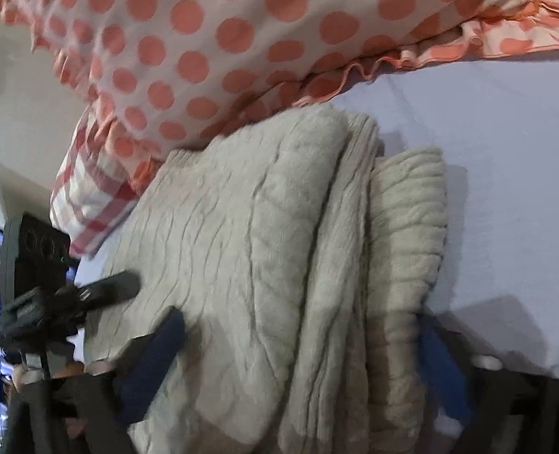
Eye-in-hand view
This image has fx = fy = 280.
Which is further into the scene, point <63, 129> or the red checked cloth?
Of point <63, 129> and the red checked cloth, the camera is farther from point <63, 129>.
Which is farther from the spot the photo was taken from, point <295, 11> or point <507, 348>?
Of point <295, 11> and point <507, 348>, the one farther from the camera is point <295, 11>.
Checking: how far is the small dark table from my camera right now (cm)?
I can't find the small dark table in this picture.
